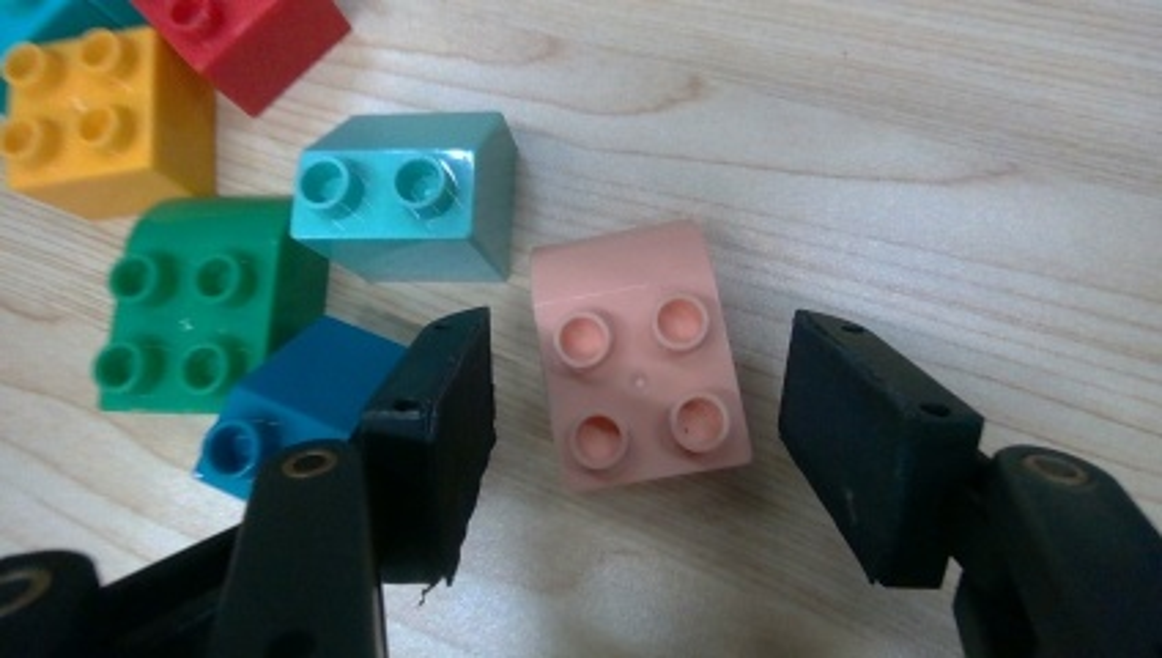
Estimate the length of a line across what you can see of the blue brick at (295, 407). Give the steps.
Actual span ≈ 3.7 cm
Edges: (203, 482), (383, 338)
Span in the image = √((383 - 203)² + (482 - 338)²) = 231 px
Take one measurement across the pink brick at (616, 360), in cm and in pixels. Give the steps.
Actual span ≈ 3.1 cm
Edges: (547, 374), (727, 339)
Span in the image = √((727 - 547)² + (374 - 339)²) = 183 px
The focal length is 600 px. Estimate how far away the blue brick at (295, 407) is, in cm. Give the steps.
Distance from the camera = focal length · actual span / span in the image = 600 · 3.7 / 231 = 9.6 cm
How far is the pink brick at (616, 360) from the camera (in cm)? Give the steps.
Distance from the camera = focal length · actual span / span in the image = 600 · 3.1 / 183 = 10.2 cm
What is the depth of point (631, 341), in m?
0.10
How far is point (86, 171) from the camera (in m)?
0.12
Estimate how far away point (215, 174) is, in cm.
13.6
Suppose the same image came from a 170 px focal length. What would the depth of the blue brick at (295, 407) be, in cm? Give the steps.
Distance from the camera = focal length · actual span / span in the image = 170 · 3.7 / 231 = 2.7 cm
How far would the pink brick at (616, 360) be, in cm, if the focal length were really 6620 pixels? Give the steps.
Distance from the camera = focal length · actual span / span in the image = 6620 · 3.1 / 183 = 112.1 cm
